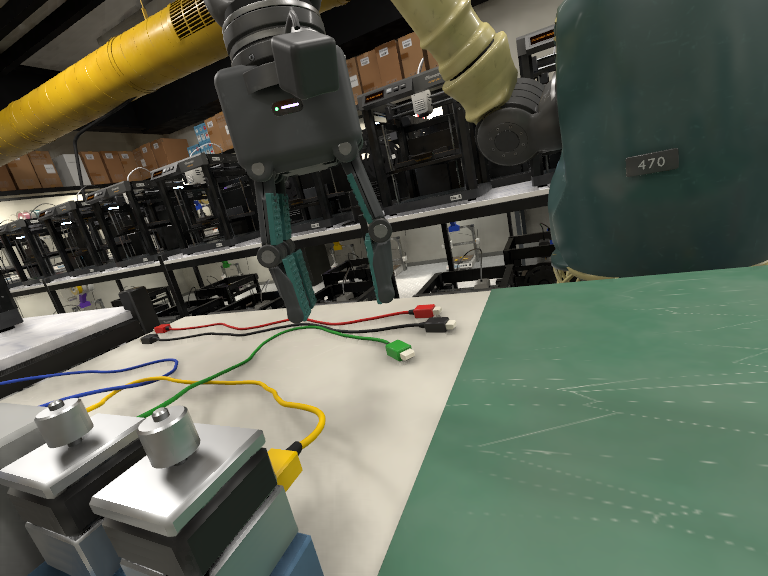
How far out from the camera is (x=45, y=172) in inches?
174.99

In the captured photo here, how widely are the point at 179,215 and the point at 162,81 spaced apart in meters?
0.885

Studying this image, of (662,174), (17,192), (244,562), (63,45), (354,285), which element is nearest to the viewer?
(244,562)

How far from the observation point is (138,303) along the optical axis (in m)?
0.681

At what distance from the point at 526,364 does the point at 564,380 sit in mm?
35

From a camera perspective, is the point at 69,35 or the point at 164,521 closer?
the point at 164,521

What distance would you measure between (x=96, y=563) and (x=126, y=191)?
236.2 centimetres

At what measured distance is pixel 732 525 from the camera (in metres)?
0.147

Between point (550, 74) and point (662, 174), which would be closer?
point (662, 174)

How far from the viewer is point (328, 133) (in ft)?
0.740

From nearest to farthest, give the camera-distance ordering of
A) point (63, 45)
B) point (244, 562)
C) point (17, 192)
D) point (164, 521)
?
point (164, 521) → point (244, 562) → point (63, 45) → point (17, 192)

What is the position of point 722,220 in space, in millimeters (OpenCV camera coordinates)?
(477, -95, 518)

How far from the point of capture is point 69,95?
8.484 feet

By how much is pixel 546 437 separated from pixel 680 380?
10.2 cm

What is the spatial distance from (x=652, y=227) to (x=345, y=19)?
162.14 inches

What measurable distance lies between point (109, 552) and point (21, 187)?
5.876 metres

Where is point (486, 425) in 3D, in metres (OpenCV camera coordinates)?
(0.066, 0.088, 0.235)

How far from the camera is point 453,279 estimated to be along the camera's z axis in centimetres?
182.3

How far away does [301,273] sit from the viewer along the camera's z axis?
0.915ft

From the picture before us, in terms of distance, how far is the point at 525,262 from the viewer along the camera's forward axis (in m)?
3.471

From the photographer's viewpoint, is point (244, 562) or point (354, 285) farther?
point (354, 285)

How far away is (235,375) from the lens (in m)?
0.407

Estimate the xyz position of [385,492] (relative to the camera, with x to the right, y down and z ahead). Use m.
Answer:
(0.001, 0.113, 0.204)
